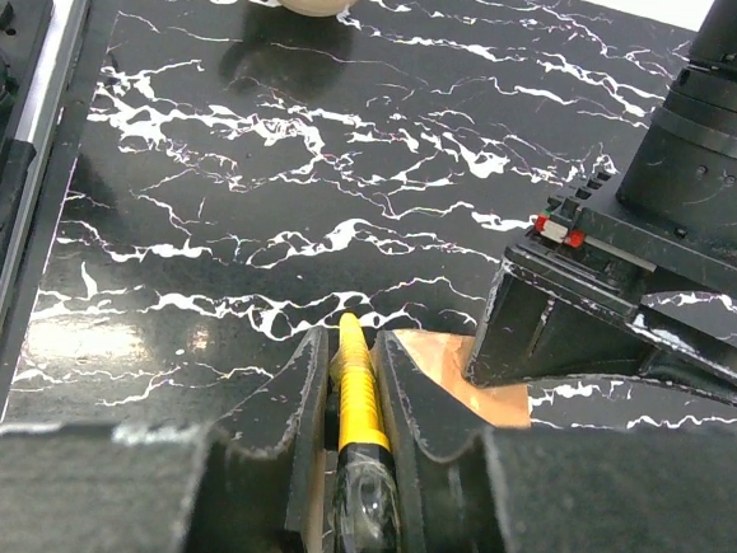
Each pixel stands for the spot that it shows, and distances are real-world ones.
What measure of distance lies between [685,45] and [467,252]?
410 millimetres

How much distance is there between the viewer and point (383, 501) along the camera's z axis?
80mm

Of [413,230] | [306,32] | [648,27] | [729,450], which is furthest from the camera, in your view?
[648,27]

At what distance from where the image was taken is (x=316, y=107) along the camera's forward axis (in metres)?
0.379

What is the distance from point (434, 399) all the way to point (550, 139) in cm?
40.0

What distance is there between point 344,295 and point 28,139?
0.224m

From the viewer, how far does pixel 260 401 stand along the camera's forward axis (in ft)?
0.298

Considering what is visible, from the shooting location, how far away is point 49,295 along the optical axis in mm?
277

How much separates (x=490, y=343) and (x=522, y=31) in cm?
38.1

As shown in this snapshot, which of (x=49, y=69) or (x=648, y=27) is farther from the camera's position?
(x=648, y=27)

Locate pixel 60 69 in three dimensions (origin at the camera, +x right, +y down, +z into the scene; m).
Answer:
(-0.212, -0.143, 0.334)

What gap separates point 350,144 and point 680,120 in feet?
0.775

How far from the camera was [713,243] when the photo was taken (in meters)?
0.182

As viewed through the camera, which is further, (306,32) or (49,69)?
(306,32)

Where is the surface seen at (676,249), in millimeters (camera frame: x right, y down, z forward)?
(110, -10, 179)

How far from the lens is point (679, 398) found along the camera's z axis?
366 mm

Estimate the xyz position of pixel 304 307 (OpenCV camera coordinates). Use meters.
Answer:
(-0.040, 0.019, 0.316)

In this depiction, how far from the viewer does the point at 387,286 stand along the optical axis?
337 mm

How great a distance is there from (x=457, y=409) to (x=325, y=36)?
1.301 ft

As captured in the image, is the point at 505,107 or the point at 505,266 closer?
the point at 505,266

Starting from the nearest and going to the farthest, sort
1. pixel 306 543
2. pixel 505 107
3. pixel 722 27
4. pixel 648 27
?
pixel 306 543 → pixel 722 27 → pixel 505 107 → pixel 648 27

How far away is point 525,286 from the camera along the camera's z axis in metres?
0.208

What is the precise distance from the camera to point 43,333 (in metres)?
0.269
